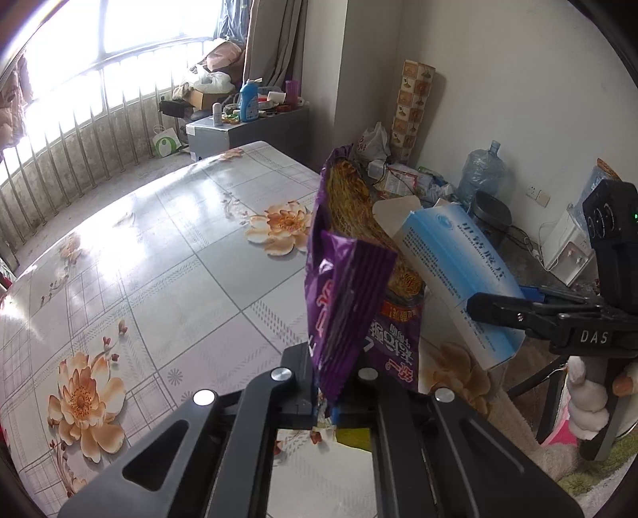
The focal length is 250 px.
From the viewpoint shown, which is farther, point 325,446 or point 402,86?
point 402,86

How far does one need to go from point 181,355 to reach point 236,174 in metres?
0.29

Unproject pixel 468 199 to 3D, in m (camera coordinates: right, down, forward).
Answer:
(0.889, -0.413, 1.241)

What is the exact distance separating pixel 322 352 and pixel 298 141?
137.0 cm

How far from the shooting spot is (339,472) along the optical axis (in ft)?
0.38

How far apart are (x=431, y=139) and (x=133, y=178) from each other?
217.1 centimetres

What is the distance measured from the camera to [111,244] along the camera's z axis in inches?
9.21

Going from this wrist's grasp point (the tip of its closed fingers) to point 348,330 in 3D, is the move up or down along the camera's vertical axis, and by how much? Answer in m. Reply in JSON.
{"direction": "up", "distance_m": 0.018}

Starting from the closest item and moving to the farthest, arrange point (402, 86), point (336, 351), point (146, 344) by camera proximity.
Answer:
1. point (336, 351)
2. point (146, 344)
3. point (402, 86)

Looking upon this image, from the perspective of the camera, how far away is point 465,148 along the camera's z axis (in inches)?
50.07

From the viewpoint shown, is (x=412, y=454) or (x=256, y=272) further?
(x=256, y=272)

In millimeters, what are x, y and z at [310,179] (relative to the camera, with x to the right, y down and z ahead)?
(-15, -138, 363)

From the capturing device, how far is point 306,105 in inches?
45.23

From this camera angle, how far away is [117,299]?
0.19 meters

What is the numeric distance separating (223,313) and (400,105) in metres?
1.58

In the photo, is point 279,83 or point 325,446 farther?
point 279,83

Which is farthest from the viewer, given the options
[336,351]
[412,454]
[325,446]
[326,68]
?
[326,68]

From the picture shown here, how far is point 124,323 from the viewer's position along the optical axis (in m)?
0.17

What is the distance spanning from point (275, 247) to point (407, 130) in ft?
4.92

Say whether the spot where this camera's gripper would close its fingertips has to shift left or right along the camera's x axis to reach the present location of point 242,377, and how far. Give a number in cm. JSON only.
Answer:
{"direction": "left", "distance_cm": 5.6}

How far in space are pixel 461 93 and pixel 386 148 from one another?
670 millimetres

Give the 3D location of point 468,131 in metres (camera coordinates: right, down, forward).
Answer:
(0.957, -0.880, 1.188)

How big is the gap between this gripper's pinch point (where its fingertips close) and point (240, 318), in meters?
0.09

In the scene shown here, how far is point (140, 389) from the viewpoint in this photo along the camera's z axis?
136 millimetres

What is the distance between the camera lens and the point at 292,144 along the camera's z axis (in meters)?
1.19

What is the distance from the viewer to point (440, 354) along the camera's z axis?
0.18m

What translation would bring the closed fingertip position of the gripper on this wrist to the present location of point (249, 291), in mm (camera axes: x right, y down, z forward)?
(-63, -14, 82)
